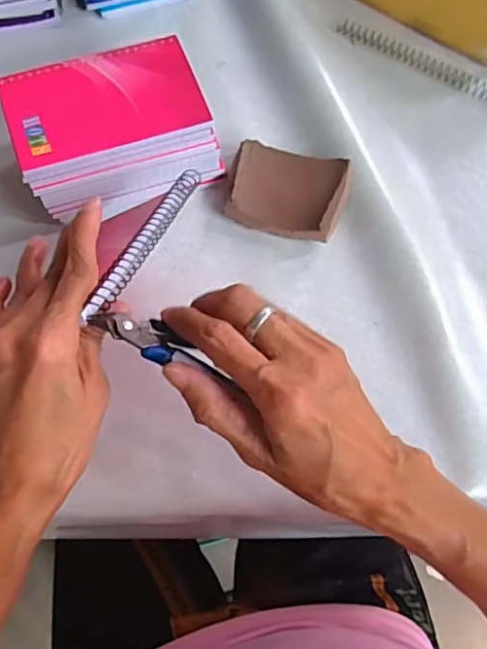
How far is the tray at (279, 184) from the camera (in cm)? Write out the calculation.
Edges: (228, 179), (344, 203)
Real size ~ 8.9 cm
Size in pixels = sqrt((344 - 228)**2 + (203 - 179)**2) = 118 px
Focal length ~ 560 px
Distance = focal length * real size / size in pixels = 560 * 8.9 / 118 = 42.2 cm
